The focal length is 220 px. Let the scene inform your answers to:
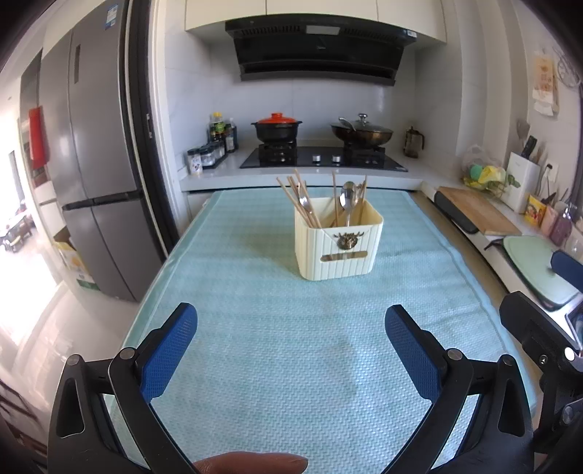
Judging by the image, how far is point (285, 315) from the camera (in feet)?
1.245

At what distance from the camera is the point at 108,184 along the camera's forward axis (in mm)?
769

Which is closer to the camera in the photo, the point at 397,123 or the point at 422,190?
the point at 422,190

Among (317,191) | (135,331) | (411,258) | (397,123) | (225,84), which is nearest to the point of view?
(135,331)

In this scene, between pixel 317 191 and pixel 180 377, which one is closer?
pixel 180 377

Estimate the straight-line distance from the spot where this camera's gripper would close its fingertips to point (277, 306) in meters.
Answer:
0.279

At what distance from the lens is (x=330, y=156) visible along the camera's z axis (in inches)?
39.97

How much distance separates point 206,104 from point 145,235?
77.0cm

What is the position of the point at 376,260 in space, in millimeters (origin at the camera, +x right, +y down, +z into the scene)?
(201, 43, 493)

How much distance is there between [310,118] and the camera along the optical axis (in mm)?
1187

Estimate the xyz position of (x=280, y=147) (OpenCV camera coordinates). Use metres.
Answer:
(-0.046, -0.449, 1.007)

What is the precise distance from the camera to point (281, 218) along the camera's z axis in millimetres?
653

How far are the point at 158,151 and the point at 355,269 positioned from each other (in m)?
0.781

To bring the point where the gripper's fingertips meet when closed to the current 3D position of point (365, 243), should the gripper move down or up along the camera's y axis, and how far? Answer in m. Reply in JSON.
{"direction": "up", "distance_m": 0.031}

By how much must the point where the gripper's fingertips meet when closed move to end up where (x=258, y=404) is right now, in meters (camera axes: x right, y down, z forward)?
(-0.042, 0.186, 0.116)

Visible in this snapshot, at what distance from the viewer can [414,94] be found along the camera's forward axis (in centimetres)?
102.2

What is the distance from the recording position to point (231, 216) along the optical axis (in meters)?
0.673

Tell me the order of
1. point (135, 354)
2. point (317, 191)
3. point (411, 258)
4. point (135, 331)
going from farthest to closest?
point (317, 191) → point (411, 258) → point (135, 331) → point (135, 354)

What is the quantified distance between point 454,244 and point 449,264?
0.379ft

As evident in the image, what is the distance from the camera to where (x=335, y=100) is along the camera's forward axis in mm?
1115

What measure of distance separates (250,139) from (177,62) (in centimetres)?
67.9

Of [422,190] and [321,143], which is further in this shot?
[321,143]

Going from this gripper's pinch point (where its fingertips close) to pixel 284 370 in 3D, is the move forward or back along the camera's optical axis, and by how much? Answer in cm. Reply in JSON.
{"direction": "forward", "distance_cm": 16.1}

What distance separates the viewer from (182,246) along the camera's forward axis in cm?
55.2

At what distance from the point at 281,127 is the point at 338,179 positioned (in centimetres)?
37.4

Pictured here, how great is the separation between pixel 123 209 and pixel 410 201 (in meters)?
1.232

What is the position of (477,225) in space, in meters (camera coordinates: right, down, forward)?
(0.540, -0.047, 0.480)
